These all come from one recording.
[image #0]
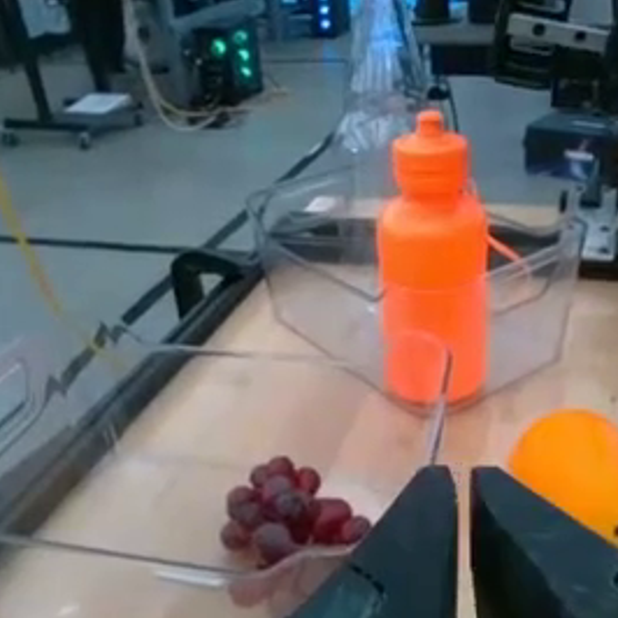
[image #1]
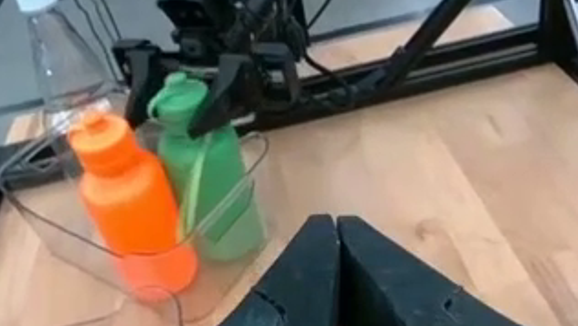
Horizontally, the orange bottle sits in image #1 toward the left.
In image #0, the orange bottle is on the right.
